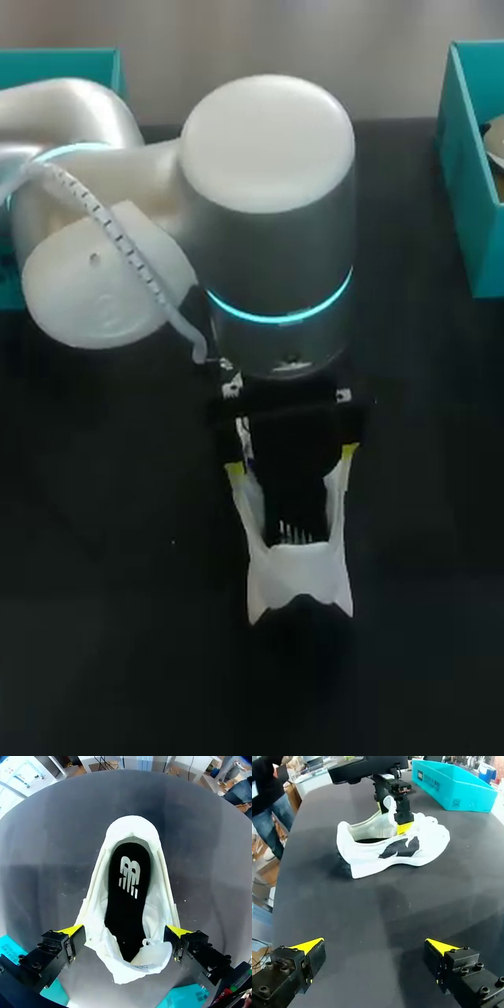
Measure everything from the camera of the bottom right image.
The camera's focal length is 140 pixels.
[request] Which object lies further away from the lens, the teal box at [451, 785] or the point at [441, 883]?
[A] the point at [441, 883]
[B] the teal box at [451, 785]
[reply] B
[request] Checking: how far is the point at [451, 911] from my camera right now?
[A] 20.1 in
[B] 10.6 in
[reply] B
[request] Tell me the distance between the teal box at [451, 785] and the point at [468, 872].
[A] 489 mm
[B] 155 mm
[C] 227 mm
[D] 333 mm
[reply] D
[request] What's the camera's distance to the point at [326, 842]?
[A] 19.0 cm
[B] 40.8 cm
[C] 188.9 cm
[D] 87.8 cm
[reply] B
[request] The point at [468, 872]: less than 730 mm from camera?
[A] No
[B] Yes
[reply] B
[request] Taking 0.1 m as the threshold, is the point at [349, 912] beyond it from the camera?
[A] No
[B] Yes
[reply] B
